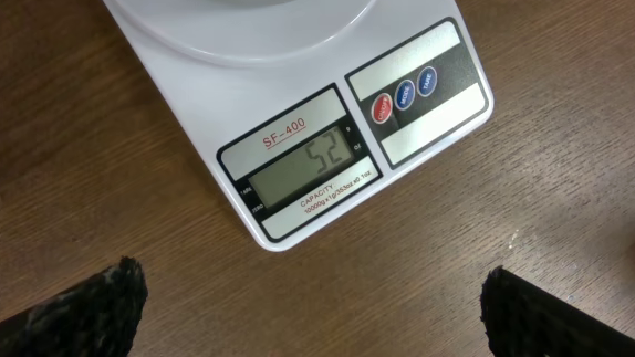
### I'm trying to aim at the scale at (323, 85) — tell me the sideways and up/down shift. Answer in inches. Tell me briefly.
0.1 inches to the right and 1.1 inches up, roughly.

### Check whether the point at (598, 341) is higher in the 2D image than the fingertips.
No.

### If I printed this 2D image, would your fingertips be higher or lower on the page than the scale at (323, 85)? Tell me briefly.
The fingertips are lower in the 2D image.

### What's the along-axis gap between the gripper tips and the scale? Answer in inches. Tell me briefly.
Roughly 4.1 inches.

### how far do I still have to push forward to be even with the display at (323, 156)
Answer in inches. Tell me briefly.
3.7 inches more.

